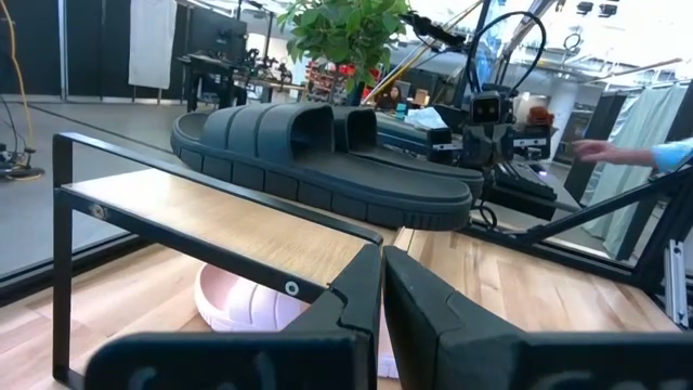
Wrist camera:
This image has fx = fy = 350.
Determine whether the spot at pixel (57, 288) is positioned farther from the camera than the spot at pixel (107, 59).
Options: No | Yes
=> No
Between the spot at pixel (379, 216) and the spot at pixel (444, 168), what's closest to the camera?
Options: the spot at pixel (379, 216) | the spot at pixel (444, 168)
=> the spot at pixel (379, 216)
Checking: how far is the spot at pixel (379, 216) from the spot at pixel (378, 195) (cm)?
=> 1.5 cm
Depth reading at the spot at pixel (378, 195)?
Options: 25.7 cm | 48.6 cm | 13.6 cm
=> 25.7 cm
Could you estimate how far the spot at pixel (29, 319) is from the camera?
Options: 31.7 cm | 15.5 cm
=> 31.7 cm
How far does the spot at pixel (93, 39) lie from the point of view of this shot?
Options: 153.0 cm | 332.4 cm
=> 332.4 cm
